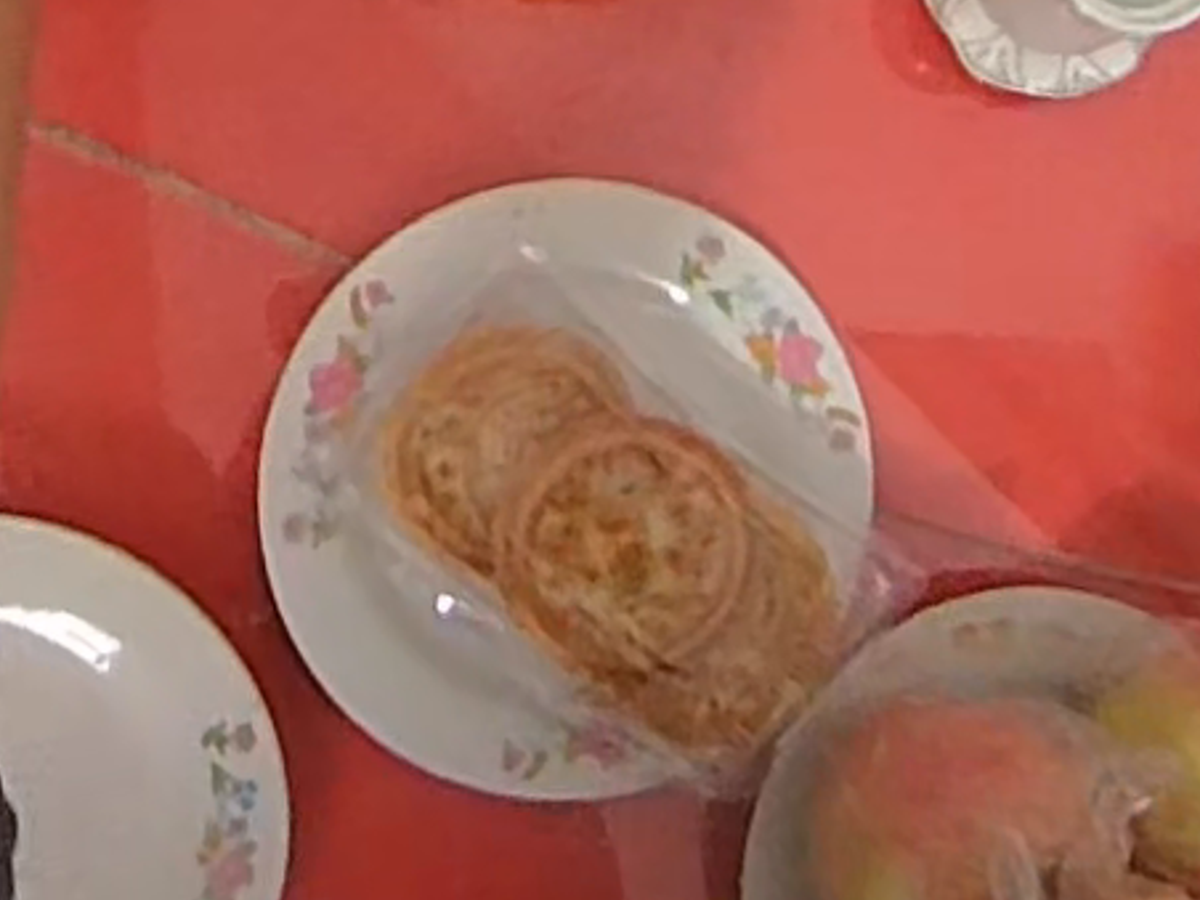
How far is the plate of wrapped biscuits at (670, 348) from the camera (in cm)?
50.8
